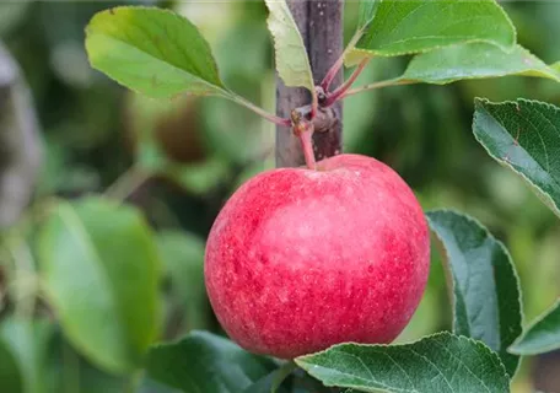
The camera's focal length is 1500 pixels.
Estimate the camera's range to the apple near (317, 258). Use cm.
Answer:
47.7 centimetres
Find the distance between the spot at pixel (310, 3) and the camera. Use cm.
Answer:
51.9 centimetres
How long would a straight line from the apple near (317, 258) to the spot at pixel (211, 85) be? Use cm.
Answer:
8.4 centimetres
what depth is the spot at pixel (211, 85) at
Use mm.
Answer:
526 millimetres
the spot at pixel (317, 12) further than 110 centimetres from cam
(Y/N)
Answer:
N
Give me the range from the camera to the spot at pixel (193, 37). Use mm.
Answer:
525 millimetres
